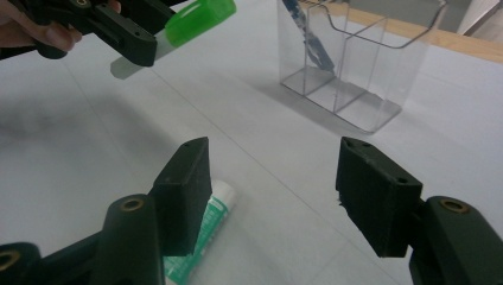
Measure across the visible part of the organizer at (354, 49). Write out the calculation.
Physical span ≈ 13.2 cm
Opposite edges: (280, 66), (419, 66)
Apparent span = 419 - 280 = 139 px
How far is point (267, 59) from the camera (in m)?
0.35
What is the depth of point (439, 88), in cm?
27.8
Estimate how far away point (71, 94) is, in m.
0.34
